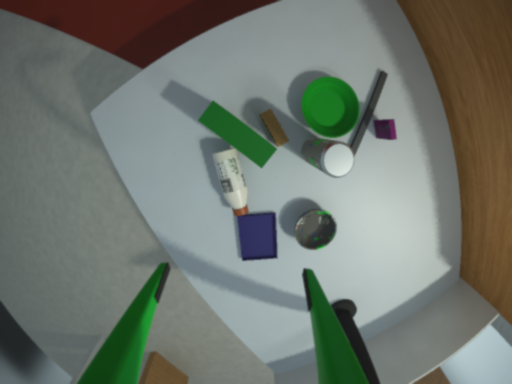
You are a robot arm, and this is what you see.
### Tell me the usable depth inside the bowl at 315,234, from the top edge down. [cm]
3.1 centimeters

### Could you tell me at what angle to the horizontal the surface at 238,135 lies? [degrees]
0°

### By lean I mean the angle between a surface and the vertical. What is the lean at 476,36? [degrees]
0°

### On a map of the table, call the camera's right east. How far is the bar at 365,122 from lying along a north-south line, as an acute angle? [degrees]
28°

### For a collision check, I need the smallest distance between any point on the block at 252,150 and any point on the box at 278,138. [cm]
0.8 centimeters

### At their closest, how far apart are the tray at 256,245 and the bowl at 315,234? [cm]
3.7 centimeters

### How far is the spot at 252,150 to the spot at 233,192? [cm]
10.5 centimeters

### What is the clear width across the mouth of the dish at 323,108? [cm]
11.2 centimeters

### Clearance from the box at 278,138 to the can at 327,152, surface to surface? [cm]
3.0 centimeters

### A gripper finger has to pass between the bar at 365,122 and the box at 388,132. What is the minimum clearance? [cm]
1.1 centimeters

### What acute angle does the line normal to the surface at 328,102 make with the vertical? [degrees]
0°

